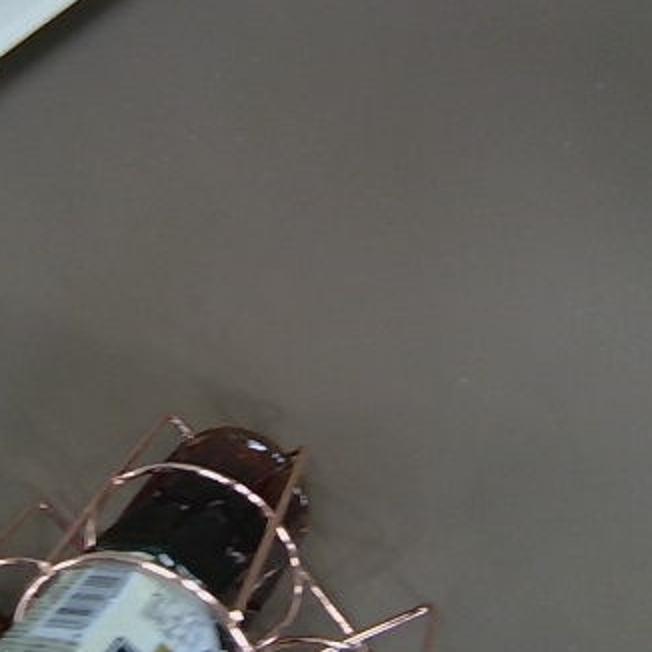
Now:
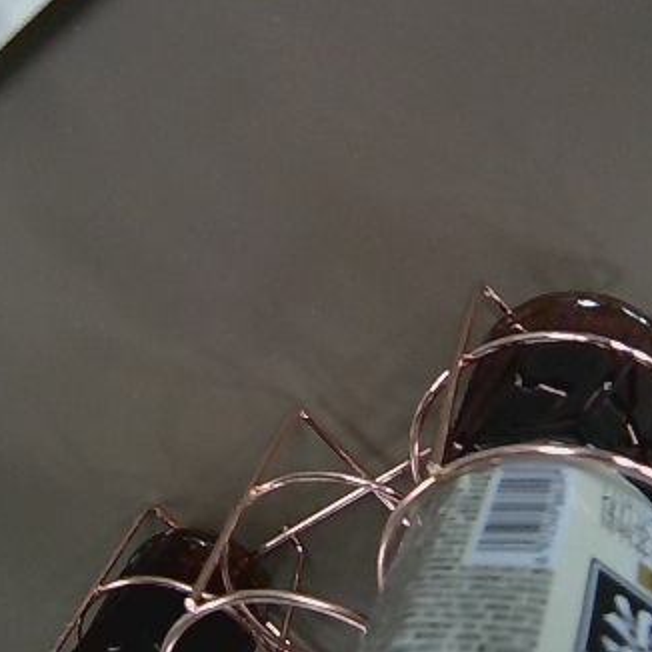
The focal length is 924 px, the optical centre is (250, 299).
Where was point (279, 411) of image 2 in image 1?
[26, 500]
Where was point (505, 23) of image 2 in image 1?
[191, 222]
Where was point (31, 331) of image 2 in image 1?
out of view
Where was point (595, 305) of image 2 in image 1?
[249, 440]
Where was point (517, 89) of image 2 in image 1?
[202, 270]
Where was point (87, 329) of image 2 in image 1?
out of view
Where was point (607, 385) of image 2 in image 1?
[217, 509]
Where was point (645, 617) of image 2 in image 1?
out of view
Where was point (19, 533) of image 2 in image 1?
out of view
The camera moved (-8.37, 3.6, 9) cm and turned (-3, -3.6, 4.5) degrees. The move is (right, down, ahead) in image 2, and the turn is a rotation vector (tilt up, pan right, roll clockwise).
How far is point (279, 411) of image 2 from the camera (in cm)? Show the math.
In image 1: (26, 500)
Lens distortion: small
With the camera's turn undone = (26, 500) rotated by (3, 3.6, -4.5) degrees = (103, 462)
Disparity in x = 103 - 279 = -176 px
Pixels from centre = 103 - 250 = -147 px
Depth = (focal length · move right - pixels from centre · move ahead) / disparity = (924 · (-8.37) - (-147) · 9) / (-176) = (-7733.88 - (-1323)) / (-176) = -6410.88 / (-176) = 36.4 cm
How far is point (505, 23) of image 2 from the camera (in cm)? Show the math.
In image 1: (191, 222)
Lens distortion: small
With the camera's turn undone = (191, 222) rotated by (3, 3.6, -4.5) degrees = (241, 176)
Disparity in x = 241 - 505 = -264 px
Pixels from centre = 241 - 250 = -9 px
Depth = (focal length · move right - pixels from centre · move ahead) / disparity = (924 · (-8.37) - (-9) · 9) / (-264) = (-7733.88 - (-81)) / (-264) = -7652.88 / (-264) = 29.0 cm
